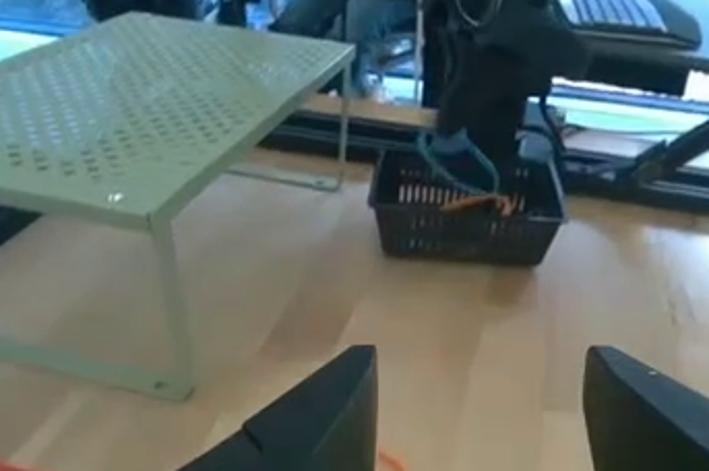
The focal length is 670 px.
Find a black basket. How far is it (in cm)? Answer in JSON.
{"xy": [474, 234], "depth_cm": 52.8}
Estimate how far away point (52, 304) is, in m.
0.470
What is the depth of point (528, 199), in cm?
60.6
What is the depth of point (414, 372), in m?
0.439
